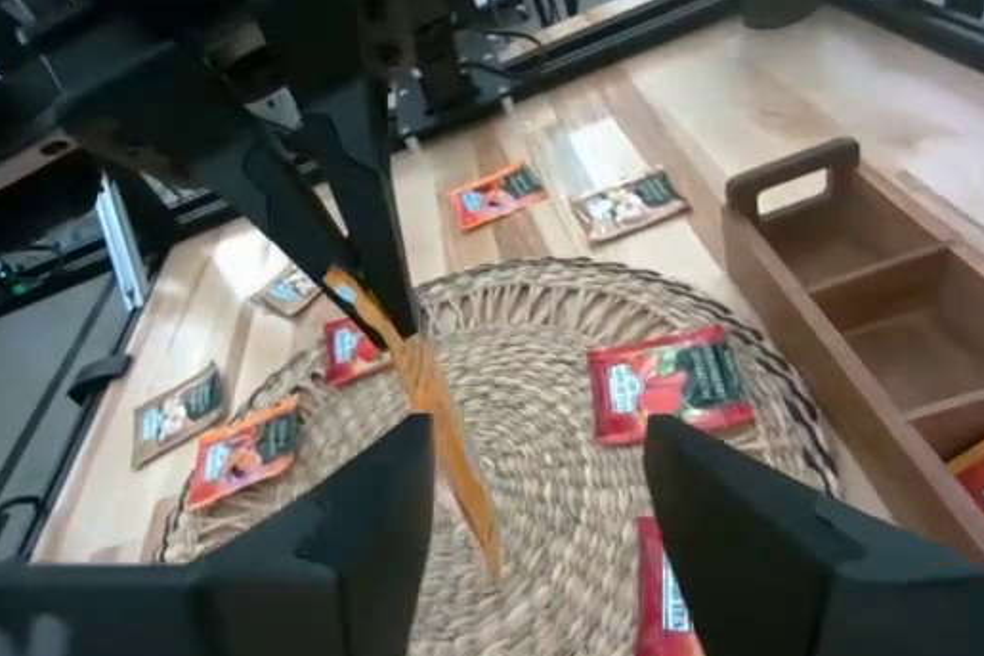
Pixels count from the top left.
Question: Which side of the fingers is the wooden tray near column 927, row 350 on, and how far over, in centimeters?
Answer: right: 19.6

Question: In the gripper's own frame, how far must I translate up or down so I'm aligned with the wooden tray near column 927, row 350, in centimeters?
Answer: down: 5.5

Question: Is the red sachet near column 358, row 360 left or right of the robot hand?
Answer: left

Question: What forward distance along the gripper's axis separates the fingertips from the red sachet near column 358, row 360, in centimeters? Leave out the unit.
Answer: 29.5

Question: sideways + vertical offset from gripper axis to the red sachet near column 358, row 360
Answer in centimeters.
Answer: left: 9.5; down: 11.5

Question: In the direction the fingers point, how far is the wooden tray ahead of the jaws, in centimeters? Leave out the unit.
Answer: 16.8

